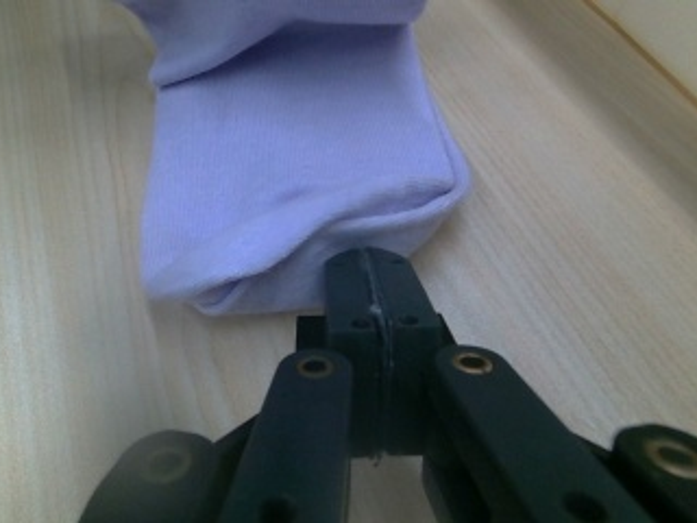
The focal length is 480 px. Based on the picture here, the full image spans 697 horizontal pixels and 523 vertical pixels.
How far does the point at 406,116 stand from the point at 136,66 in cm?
10.1

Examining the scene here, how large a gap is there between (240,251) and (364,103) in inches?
2.20

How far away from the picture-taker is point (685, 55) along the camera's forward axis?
0.439 ft

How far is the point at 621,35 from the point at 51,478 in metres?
0.198

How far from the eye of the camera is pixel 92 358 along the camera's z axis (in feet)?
0.366

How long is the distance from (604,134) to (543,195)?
2.9cm

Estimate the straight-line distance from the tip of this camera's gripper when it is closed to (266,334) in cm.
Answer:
2.5

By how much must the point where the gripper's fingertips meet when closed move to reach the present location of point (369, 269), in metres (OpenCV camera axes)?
(0.001, -0.005, -0.029)

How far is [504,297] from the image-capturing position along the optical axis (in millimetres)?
116

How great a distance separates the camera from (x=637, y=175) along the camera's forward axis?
0.130 meters

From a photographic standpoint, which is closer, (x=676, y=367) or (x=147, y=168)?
(x=676, y=367)

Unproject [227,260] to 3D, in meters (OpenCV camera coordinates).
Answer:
(-0.021, 0.000, 0.082)

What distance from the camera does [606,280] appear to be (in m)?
0.117

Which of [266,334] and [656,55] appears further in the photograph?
[656,55]

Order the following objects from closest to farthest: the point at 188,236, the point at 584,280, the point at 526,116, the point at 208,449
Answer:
the point at 208,449, the point at 188,236, the point at 584,280, the point at 526,116

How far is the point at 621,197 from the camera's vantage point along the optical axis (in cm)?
12.7

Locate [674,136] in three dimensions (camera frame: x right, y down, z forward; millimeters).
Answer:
(90, -35, 135)

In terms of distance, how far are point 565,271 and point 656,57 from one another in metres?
0.077

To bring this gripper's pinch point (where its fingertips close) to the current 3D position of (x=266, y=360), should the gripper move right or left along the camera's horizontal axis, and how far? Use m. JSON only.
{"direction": "left", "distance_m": 0.022}

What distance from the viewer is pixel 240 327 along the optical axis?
0.375ft

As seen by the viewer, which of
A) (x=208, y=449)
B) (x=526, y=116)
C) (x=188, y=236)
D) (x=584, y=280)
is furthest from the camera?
(x=526, y=116)

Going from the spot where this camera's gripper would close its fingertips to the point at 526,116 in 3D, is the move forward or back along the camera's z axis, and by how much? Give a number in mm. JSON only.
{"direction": "forward", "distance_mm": 28}

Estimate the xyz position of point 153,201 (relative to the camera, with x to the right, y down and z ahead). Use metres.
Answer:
(-0.044, -0.013, 0.104)

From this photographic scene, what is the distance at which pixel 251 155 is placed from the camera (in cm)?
11.0

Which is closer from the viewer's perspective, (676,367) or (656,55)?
(676,367)

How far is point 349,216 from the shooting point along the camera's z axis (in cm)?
8.8

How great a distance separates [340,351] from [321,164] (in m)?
0.050
